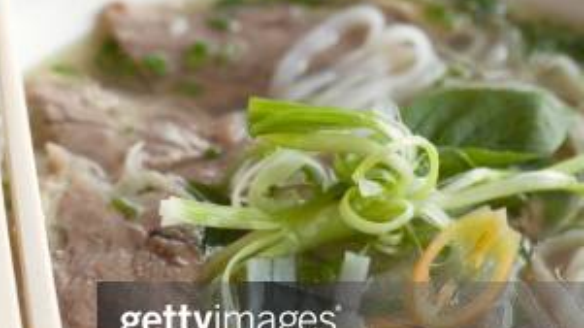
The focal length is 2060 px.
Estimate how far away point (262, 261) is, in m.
0.48
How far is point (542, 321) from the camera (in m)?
0.49
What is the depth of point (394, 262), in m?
0.48
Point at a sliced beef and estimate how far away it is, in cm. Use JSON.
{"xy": [101, 255], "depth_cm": 50.1}
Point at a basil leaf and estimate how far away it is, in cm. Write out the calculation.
Location: (491, 123)
Edge pixels: (404, 115), (567, 129)
Size in the image = √((567 - 404)² + (129 - 115)²) = 164 px
Real size ≈ 4.1 cm
Distance = focal length × real size / size in the image = 2060 × 4.1 / 164 = 51.5 cm
